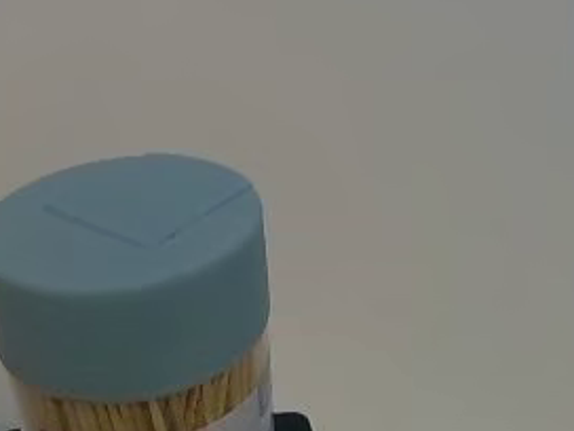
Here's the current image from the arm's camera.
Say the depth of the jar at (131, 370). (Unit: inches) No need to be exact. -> 4 in
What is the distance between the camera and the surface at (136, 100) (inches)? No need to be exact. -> 12 in
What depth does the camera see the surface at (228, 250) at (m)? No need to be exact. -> 0.12 m
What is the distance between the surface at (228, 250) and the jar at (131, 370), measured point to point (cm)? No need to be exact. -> 2 cm
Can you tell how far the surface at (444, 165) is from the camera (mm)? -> 351 mm
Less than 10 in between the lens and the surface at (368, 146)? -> nope
